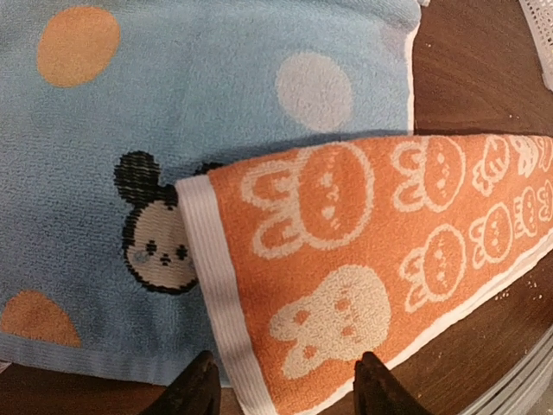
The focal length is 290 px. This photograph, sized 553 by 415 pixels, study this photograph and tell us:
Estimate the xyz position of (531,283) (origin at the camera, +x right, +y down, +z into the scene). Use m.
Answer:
(0.276, 0.074, 0.236)

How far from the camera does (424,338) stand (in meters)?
0.16

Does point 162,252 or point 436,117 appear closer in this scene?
point 162,252

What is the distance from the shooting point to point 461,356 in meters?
0.19

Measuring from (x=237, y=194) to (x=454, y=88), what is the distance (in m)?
0.19

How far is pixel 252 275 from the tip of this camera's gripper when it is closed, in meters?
0.04

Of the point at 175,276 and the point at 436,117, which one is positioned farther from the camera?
the point at 436,117

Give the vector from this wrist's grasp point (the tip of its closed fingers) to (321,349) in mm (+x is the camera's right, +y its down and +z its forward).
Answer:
(16, 9, 31)

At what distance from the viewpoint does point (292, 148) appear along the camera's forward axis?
0.439ft

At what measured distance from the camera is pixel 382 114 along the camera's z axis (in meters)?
0.15

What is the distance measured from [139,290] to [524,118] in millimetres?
386

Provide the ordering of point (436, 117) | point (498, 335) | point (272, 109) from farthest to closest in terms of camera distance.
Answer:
point (498, 335) → point (436, 117) → point (272, 109)

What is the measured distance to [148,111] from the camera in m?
0.11

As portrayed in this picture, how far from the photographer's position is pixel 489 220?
18.5cm

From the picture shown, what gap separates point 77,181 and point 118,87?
0.147 feet

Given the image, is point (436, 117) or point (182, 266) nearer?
point (182, 266)

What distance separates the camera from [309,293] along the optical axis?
4.78 inches

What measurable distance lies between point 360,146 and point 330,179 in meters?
0.03

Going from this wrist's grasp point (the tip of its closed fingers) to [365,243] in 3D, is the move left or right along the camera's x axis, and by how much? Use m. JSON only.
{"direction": "right", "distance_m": 0.038}

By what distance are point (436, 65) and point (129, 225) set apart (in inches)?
9.01

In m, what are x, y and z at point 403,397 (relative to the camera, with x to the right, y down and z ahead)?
(0.031, 0.047, 0.062)

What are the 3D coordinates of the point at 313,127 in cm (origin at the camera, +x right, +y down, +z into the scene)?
(1.4, -4.3, 13.8)

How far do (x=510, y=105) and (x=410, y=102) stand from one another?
0.570 ft

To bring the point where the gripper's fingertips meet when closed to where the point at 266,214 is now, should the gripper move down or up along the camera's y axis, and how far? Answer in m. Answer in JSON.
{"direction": "up", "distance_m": 0.053}

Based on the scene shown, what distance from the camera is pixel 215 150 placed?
12.1 cm

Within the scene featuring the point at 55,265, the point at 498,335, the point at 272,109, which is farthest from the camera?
the point at 498,335

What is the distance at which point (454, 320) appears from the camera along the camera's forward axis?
176mm
